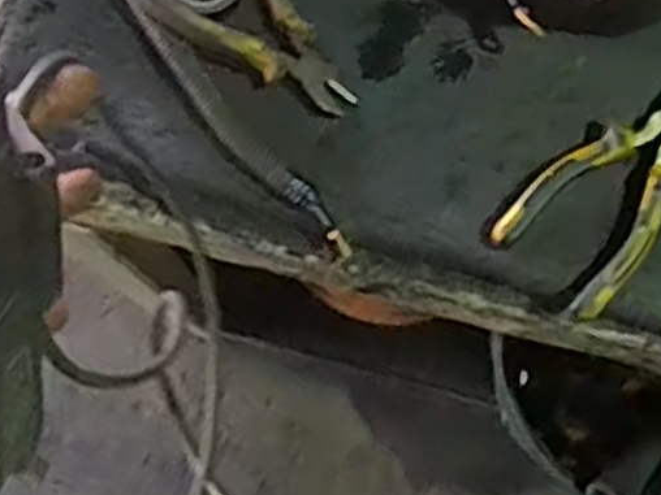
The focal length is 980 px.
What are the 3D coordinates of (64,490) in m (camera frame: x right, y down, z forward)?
(-0.329, 0.297, 1.288)

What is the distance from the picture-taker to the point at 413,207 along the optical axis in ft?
1.872

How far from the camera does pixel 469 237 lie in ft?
1.872

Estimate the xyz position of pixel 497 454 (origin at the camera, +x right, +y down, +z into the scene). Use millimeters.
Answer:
(204, 247, 1227)

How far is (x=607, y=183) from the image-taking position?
56.8cm

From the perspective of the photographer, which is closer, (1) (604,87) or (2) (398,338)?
(1) (604,87)

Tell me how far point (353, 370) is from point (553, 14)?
747 mm

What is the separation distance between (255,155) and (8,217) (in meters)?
0.277

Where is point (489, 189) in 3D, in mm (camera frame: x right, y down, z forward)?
(93, -35, 572)

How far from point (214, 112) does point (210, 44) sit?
0.039 meters

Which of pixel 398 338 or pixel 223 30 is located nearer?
pixel 223 30

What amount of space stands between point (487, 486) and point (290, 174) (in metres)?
0.768

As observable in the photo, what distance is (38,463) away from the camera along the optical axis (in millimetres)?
1292

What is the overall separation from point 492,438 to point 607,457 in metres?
0.226

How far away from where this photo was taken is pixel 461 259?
576 mm

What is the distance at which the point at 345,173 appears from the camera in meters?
0.575

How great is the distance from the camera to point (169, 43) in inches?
22.38

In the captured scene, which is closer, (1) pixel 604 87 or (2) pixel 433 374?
(1) pixel 604 87

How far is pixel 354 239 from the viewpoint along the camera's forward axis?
571 mm

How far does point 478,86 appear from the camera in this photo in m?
0.582

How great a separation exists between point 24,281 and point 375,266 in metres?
0.295
